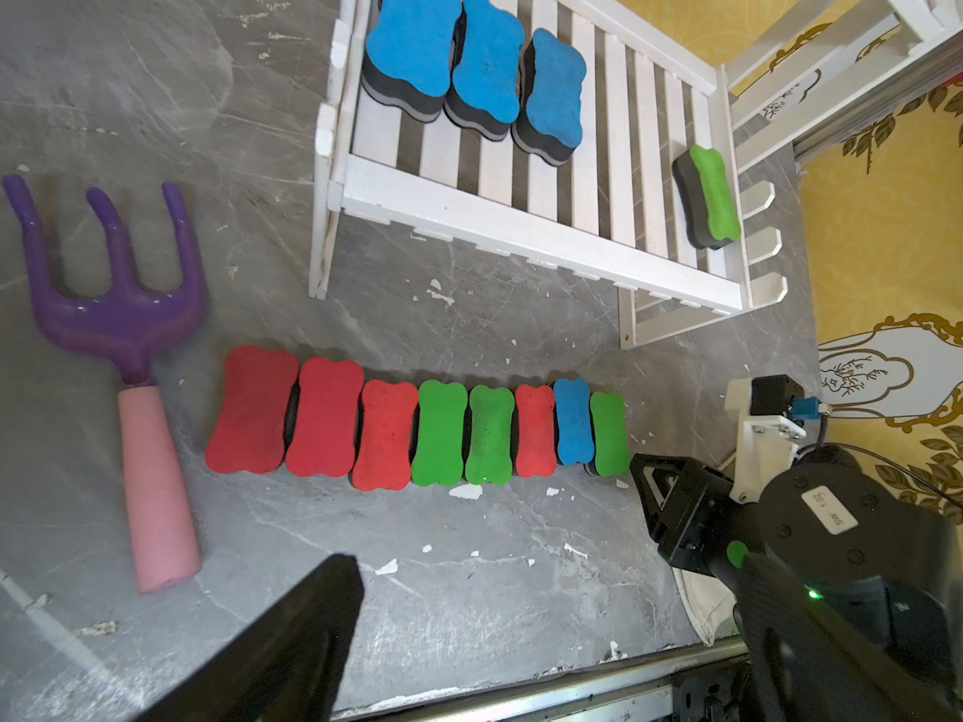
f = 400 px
Estimate the distance from the camera to the purple garden fork. I need it in meters. Answer in JSON. -> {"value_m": 0.230}
distance camera the pink handle
I need it in meters. Answer in JSON. -> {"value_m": 0.211}
wondering how long the pink handle is
I need it in meters. Answer in JSON. -> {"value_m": 0.101}
What is the distance between the pink handle near (164, 545) and the purple garden fork near (120, 327), measured point to point? I need it in meters. Answer in JSON. -> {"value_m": 0.118}
